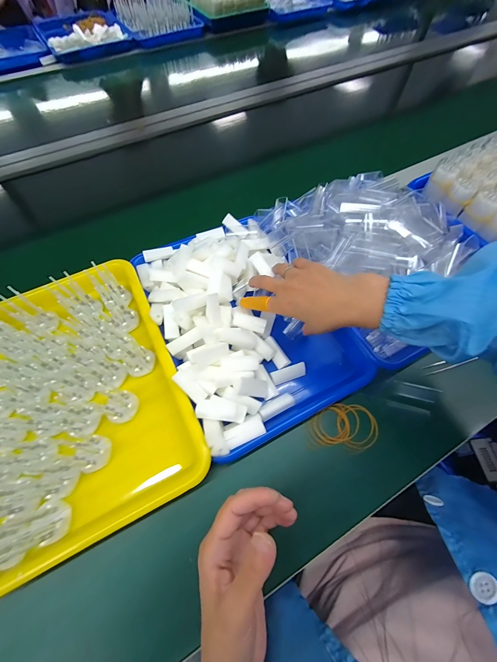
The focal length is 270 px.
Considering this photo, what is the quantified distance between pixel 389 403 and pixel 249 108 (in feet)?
7.896

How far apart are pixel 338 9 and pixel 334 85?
2.964 feet

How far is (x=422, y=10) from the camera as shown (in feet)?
4.928

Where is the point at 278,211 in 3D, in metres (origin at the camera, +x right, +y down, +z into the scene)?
(0.049, -0.200, 0.452)

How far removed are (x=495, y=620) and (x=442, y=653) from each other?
0.046 m

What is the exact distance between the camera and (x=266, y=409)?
1.091 feet

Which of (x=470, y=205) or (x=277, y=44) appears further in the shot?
(x=277, y=44)

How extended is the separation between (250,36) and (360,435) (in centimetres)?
154.1

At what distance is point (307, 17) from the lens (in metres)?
1.163

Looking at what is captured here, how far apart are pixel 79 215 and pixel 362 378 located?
1.855 metres

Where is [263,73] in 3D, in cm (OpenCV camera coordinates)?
(9.5, -165.9, 174.4)

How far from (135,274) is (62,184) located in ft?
5.224

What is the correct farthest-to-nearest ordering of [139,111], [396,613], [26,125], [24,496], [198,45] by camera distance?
[139,111] → [26,125] → [198,45] → [24,496] → [396,613]

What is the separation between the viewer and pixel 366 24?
1298 millimetres

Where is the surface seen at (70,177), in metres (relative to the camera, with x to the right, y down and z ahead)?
(-0.999, -0.859, 1.519)

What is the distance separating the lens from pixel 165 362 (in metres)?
0.342

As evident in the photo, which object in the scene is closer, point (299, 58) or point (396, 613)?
point (396, 613)

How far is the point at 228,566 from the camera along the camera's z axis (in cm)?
22.3

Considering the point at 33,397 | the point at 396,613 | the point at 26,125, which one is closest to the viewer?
the point at 396,613

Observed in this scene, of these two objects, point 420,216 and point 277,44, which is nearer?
point 420,216

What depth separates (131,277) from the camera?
0.407 metres

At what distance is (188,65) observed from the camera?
1.075 metres

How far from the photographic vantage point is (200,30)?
0.997 m
